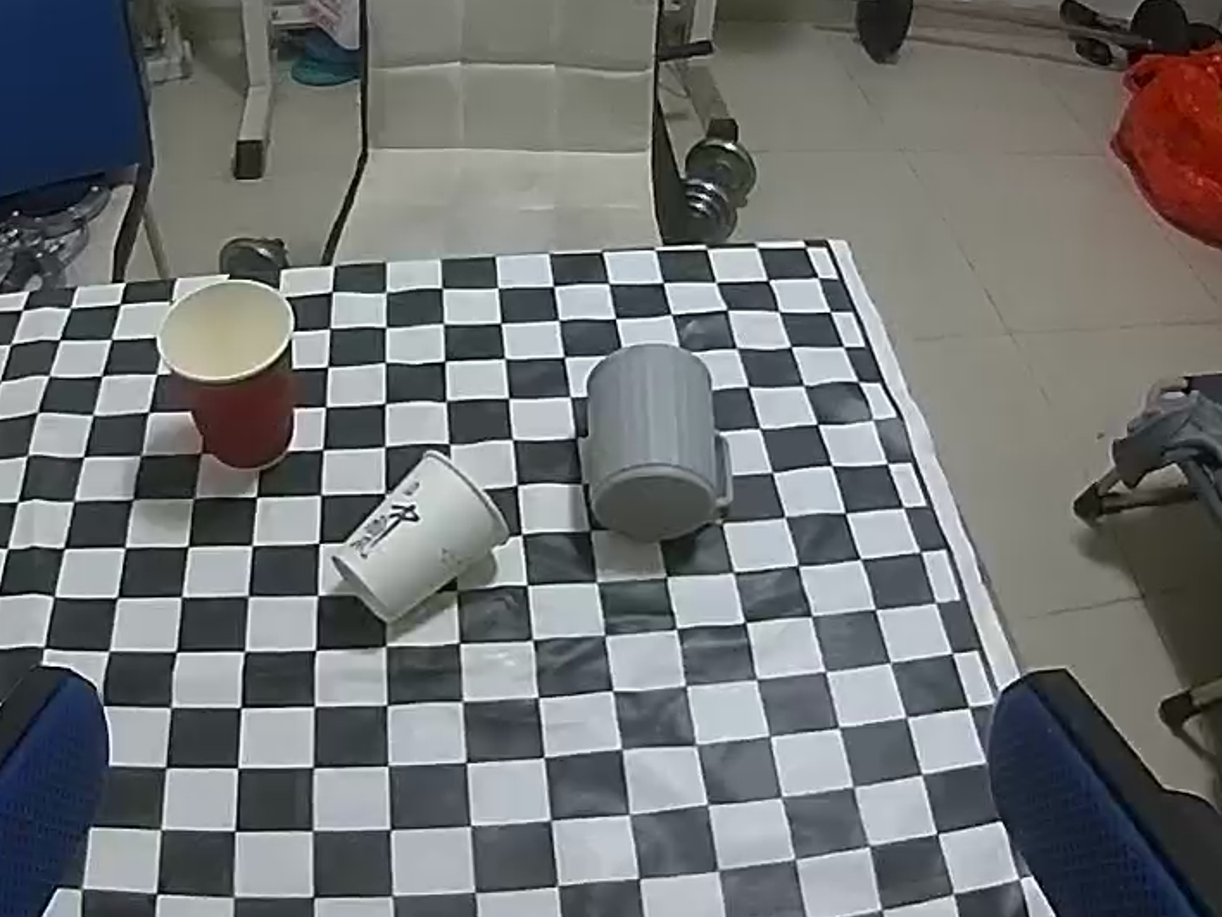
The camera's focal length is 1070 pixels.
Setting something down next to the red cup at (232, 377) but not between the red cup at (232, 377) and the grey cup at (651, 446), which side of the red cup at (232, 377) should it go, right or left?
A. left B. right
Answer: A.
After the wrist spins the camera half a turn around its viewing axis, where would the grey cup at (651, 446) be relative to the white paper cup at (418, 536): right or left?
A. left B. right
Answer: A.
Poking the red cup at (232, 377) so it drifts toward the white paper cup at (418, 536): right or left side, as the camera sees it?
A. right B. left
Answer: B.
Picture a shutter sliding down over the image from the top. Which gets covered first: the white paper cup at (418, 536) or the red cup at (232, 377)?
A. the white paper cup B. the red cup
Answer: B.
